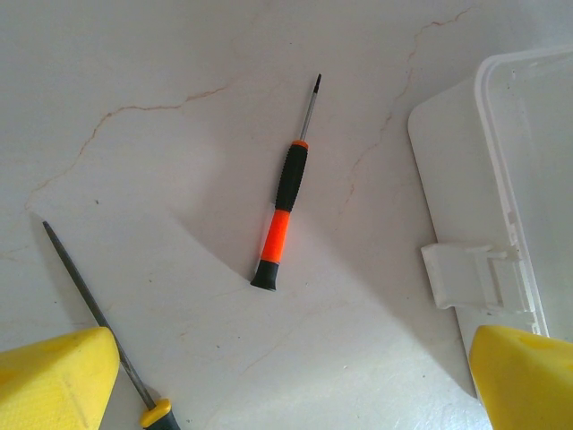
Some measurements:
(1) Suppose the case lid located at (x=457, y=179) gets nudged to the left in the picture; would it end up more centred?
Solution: yes
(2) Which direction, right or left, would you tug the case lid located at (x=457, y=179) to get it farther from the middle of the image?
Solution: right
